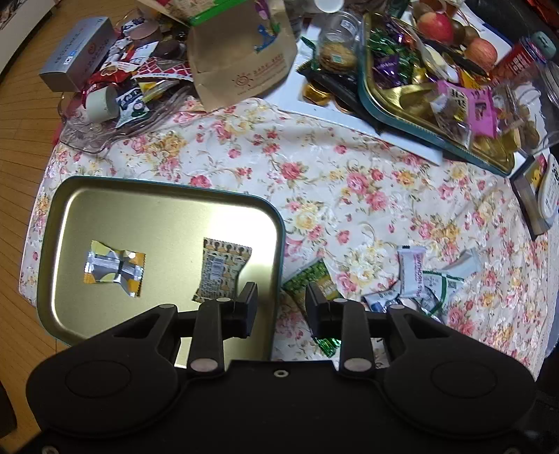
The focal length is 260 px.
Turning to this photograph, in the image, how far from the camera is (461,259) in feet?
0.893

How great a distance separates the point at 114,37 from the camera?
27.0 cm

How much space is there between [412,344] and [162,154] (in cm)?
30.0

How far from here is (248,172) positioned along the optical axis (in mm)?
287

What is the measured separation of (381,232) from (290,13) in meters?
0.308

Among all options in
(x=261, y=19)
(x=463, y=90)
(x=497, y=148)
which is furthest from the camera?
(x=497, y=148)

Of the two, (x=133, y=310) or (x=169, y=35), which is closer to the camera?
(x=133, y=310)

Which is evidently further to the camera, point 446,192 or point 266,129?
point 446,192

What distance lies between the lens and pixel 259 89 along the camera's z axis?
28.3 centimetres

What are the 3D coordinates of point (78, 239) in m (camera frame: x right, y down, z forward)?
(-0.257, 0.015, 0.254)

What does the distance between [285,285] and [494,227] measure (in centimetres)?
31.6

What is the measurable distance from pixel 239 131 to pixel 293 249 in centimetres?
14.2

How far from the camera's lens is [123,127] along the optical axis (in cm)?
25.6

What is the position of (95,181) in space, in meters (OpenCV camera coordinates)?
(-0.230, -0.056, 0.257)

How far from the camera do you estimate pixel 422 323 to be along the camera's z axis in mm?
77

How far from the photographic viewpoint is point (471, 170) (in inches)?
11.18

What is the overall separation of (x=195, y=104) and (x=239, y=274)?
20.8 centimetres

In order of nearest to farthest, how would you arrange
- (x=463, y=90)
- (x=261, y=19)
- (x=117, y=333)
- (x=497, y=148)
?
(x=117, y=333) → (x=261, y=19) → (x=463, y=90) → (x=497, y=148)

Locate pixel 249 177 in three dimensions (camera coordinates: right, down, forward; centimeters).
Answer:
(-3.6, -5.5, 28.5)

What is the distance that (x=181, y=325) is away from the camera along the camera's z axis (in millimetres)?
90

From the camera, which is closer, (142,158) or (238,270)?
(238,270)

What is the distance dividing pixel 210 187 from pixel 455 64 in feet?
1.240

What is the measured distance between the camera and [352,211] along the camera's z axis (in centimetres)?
28.4
